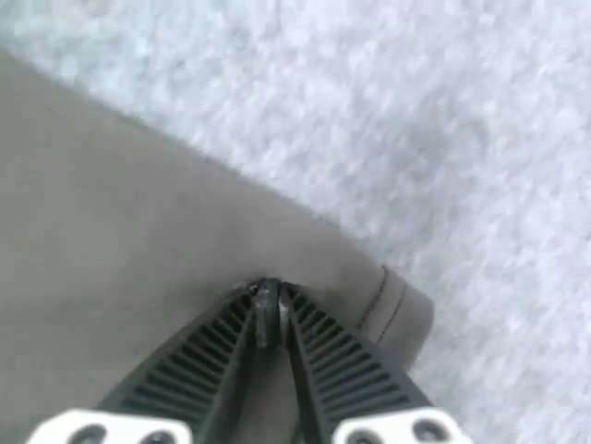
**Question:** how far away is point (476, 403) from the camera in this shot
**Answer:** about 151mm

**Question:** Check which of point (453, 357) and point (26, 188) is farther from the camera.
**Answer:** point (453, 357)

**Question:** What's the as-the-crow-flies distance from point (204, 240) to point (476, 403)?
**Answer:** about 114mm

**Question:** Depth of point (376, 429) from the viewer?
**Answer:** about 72mm

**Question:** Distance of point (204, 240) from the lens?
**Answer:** about 116mm

